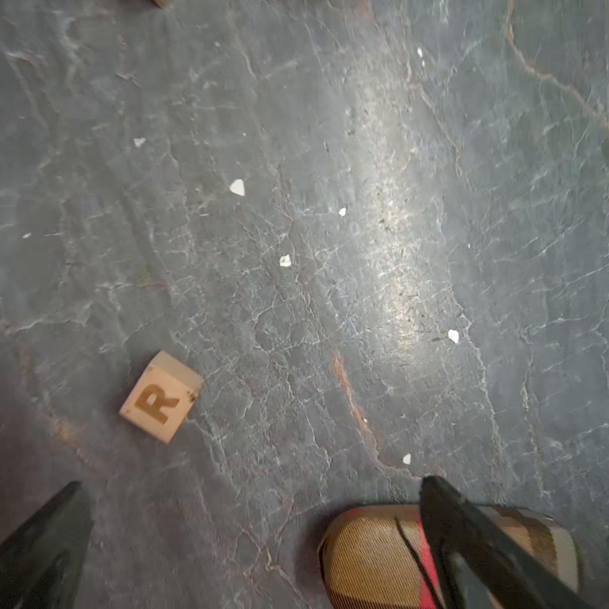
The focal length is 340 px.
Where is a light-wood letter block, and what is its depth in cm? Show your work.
Pixel: (159, 402)
Edge pixels: (138, 380), (187, 412)
Size in the image = √((187 - 138)² + (412 - 380)²) = 59 px
Physical size ≈ 3.0 cm
Depth = focal length × physical size / size in the image = 340 × 3.0 / 59 = 17.3 cm
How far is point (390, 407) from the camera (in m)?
0.217
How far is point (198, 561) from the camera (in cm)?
21.7
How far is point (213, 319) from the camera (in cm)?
20.4
